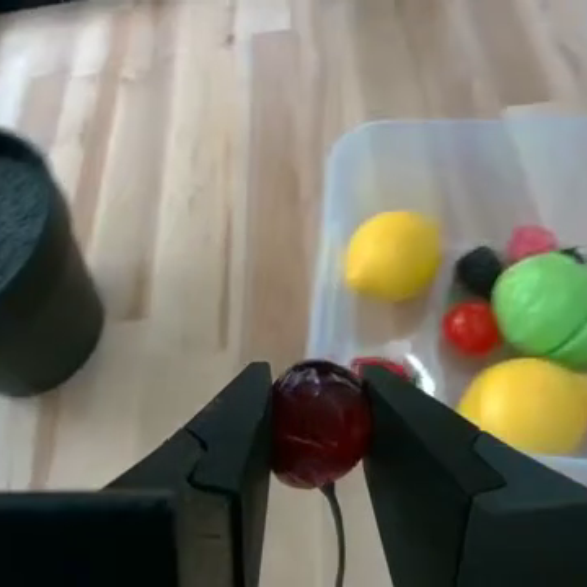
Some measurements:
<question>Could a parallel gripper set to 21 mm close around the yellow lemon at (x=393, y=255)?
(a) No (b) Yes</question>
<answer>(a) No</answer>
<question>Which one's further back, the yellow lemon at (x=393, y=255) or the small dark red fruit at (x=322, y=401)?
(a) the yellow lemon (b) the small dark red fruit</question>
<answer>(a) the yellow lemon</answer>
